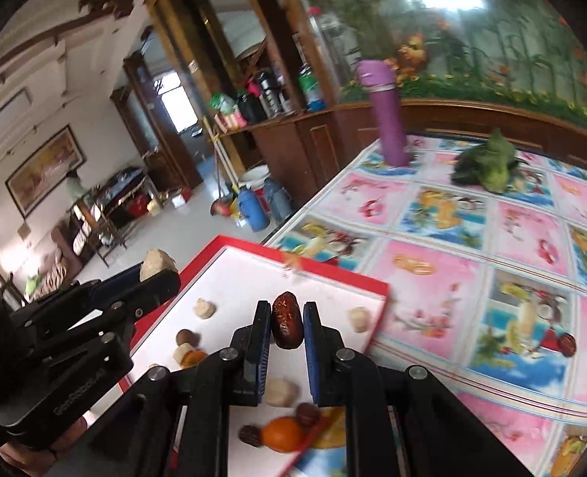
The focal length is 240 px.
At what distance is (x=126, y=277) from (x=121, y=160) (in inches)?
196.83

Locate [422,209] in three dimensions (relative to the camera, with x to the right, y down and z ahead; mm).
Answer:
(196, -46, 326)

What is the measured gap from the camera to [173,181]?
3593mm

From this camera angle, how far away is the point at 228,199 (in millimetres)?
2307

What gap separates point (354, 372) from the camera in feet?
0.222

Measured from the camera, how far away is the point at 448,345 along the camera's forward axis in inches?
6.75

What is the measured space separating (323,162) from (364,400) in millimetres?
1567

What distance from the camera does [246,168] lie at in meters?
2.106

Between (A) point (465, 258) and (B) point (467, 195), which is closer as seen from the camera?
(A) point (465, 258)

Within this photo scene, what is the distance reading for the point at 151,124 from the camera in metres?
2.826

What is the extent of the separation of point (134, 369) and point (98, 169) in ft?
15.872

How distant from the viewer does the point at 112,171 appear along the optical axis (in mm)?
3505

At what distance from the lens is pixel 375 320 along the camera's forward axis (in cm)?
21.0

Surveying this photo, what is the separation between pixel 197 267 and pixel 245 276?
0.268ft

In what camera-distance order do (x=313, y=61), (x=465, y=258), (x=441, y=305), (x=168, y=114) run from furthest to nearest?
(x=168, y=114)
(x=313, y=61)
(x=465, y=258)
(x=441, y=305)

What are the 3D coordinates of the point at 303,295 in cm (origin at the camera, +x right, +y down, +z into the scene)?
(1.1, 6.5, 26.9)

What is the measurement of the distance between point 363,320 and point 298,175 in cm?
152.8

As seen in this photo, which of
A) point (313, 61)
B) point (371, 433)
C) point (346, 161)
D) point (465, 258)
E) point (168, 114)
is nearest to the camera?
point (371, 433)

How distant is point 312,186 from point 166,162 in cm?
287.8

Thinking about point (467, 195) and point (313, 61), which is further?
point (313, 61)

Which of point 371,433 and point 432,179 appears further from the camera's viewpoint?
point 432,179

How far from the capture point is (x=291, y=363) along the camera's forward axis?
208mm

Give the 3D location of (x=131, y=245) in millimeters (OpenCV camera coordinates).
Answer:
(-2139, 74, 2646)
